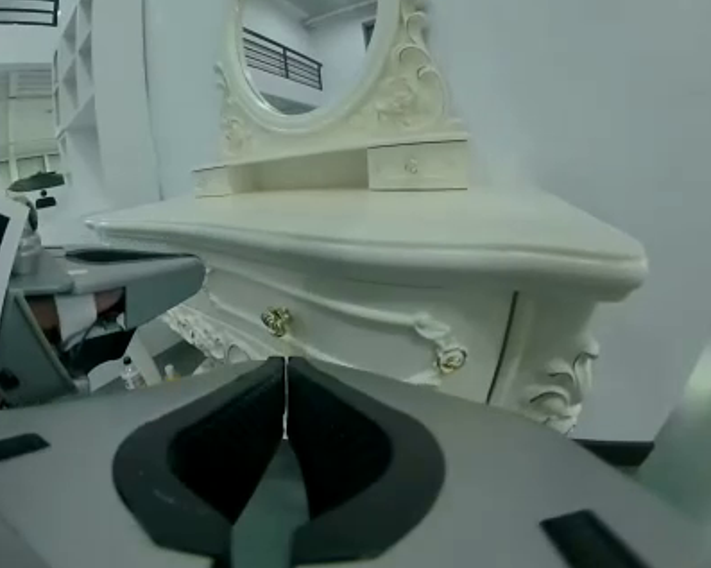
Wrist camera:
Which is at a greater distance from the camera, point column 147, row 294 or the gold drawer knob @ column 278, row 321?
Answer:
My answer is the gold drawer knob @ column 278, row 321.
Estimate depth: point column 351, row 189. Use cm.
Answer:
Approximately 55.5 cm.
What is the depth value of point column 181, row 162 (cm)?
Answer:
It's about 83.3 cm away.
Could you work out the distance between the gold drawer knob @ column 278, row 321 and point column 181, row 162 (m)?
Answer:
0.956 m
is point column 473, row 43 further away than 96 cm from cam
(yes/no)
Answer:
No
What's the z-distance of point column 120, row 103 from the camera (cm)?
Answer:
About 66.9 cm from the camera.
